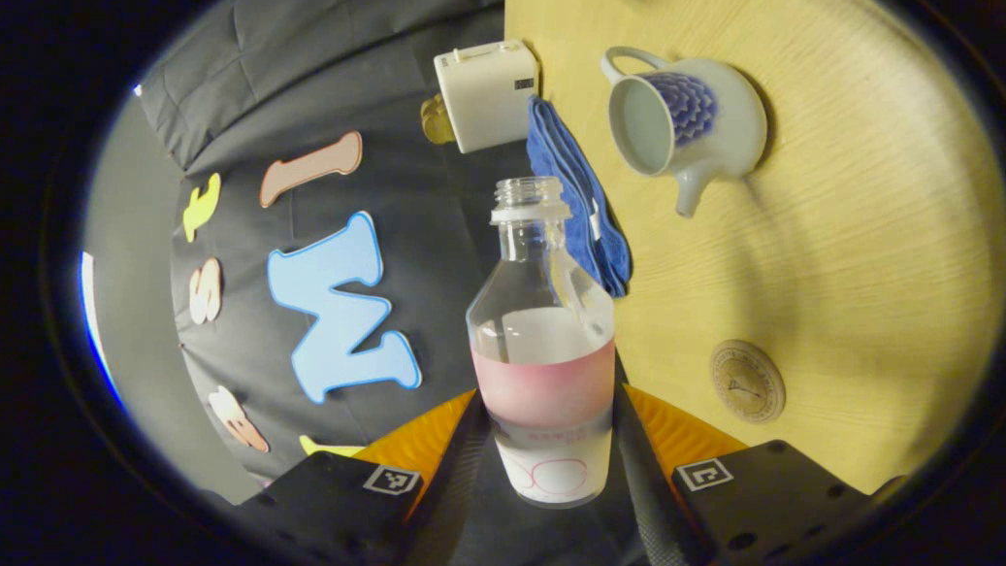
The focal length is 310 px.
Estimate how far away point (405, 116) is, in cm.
58.5
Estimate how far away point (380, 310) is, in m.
0.508
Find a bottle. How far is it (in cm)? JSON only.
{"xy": [542, 308], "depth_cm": 10.1}
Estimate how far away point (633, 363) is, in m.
0.507
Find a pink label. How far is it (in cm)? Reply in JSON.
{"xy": [555, 395], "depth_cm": 9.9}
